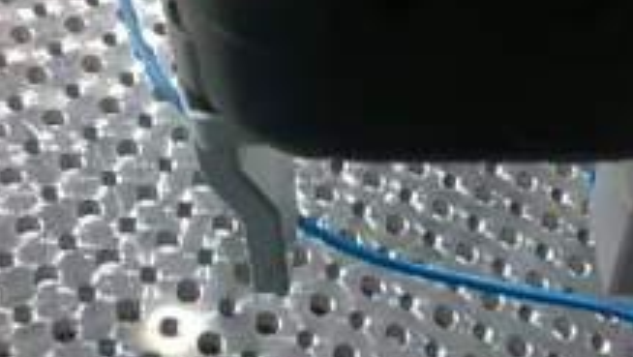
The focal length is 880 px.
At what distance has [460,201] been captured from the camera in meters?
0.34

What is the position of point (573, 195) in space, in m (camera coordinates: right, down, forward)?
(0.103, 0.007, 0.347)

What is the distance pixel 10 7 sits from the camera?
1.149 ft

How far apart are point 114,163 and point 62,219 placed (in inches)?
1.10

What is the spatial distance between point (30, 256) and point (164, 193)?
49 millimetres

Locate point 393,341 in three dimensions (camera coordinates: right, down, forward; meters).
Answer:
(0.026, 0.056, 0.301)

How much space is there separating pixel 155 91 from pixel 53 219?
2.56 inches

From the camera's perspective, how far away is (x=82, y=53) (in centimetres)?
34.4

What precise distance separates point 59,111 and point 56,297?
7.4cm

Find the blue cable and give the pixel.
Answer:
[457,280]

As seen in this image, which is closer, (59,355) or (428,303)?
(59,355)

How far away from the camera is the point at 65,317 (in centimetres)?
28.7

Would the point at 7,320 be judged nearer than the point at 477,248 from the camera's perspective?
Yes

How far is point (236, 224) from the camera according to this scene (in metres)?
0.32

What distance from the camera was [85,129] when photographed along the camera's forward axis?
327mm

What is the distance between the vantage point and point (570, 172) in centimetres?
35.3

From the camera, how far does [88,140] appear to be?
324 millimetres

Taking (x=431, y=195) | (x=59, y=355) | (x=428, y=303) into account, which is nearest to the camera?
(x=59, y=355)
